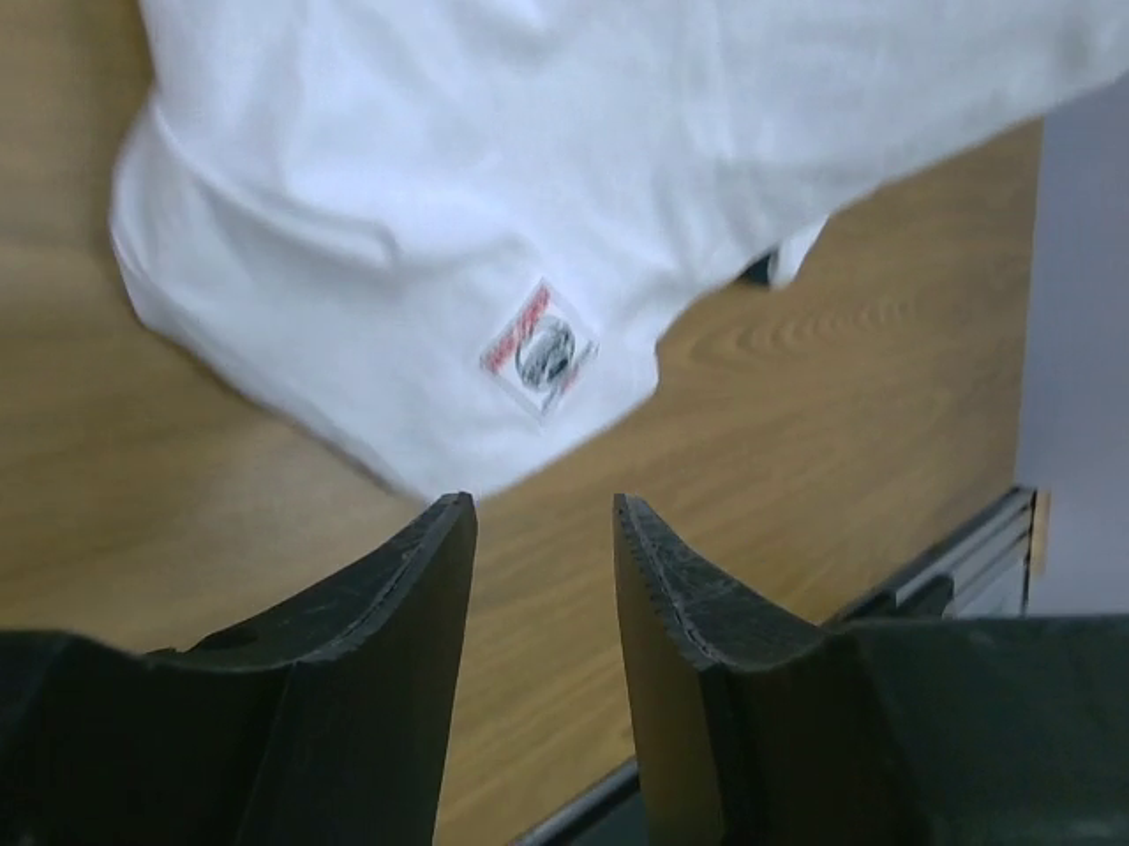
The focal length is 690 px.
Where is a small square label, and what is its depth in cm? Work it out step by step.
Location: (542, 378)
Opposite edges: (509, 392), (573, 312)
Apparent size = sqrt((573 - 509)^2 + (392 - 312)^2) = 102 px
Physical size: about 3.8 cm
Depth = focal length * physical size / apparent size = 690 * 3.8 / 102 = 25.7 cm
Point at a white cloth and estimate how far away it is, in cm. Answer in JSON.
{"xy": [429, 221], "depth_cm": 19.7}
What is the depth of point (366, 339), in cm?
20.6
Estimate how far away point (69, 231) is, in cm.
15.8
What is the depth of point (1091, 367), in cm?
64.5
